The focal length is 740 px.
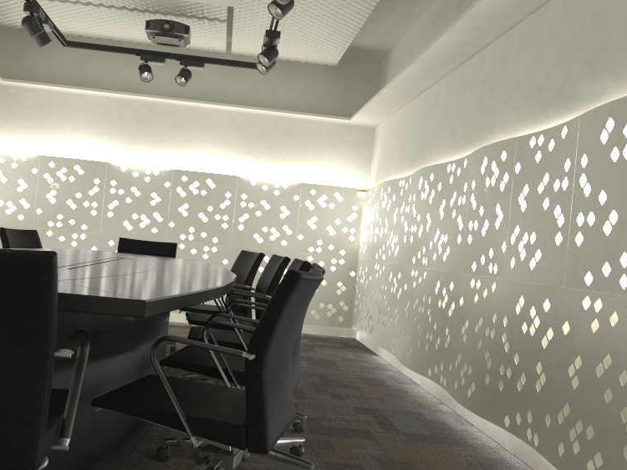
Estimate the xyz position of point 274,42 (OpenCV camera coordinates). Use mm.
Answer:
(-234, -1154, 4432)

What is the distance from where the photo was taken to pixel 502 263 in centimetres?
346

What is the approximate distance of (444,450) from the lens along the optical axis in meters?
3.22

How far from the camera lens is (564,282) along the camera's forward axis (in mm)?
2815

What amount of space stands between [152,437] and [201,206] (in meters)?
4.01

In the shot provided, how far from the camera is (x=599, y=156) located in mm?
2629

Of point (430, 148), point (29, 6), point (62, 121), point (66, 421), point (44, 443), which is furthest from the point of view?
point (62, 121)

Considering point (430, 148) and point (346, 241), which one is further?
point (346, 241)

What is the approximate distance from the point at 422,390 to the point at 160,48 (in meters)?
4.11

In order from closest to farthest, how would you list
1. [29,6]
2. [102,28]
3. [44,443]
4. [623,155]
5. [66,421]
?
[44,443], [66,421], [623,155], [29,6], [102,28]

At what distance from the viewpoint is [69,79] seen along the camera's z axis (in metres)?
6.77

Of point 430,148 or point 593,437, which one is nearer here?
point 593,437

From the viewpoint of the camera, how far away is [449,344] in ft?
13.4

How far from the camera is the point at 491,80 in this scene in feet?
13.3

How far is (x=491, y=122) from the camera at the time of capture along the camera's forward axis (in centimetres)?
396

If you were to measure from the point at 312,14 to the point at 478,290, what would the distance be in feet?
8.51

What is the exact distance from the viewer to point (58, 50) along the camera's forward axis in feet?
22.2

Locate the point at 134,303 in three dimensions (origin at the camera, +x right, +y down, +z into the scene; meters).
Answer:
(-0.41, 0.16, 1.67)

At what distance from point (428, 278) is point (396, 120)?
6.67 ft

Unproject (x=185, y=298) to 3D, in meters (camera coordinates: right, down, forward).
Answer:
(-0.35, 0.17, 2.00)

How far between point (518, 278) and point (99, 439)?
72.2 inches

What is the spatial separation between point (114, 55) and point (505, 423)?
5104mm

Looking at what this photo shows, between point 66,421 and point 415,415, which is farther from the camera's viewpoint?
point 415,415
